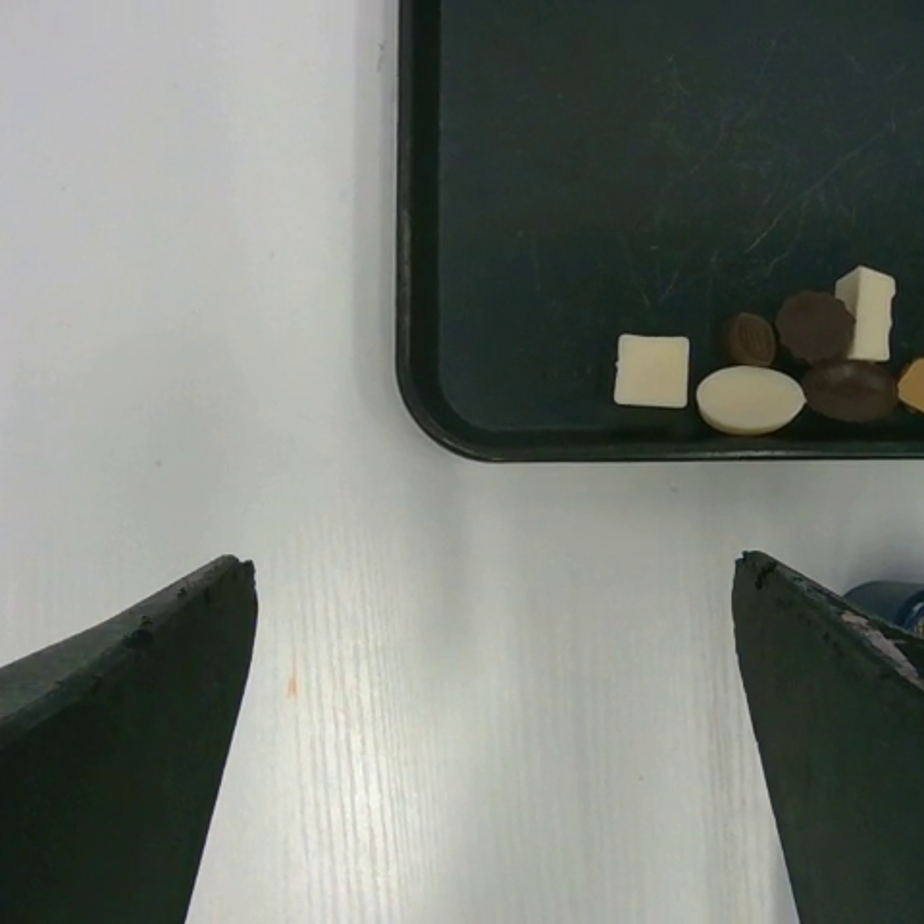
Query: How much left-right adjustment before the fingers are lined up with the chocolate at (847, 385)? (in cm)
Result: Roughly 13.4 cm right for the chocolate at (847, 385).
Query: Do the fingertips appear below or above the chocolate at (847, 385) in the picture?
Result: In the picture, the fingertips are below the chocolate at (847, 385).
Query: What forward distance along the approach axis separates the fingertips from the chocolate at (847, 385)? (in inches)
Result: Still 5.6 in.
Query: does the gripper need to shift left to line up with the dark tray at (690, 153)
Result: no
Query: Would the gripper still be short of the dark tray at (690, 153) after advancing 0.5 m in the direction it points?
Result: no
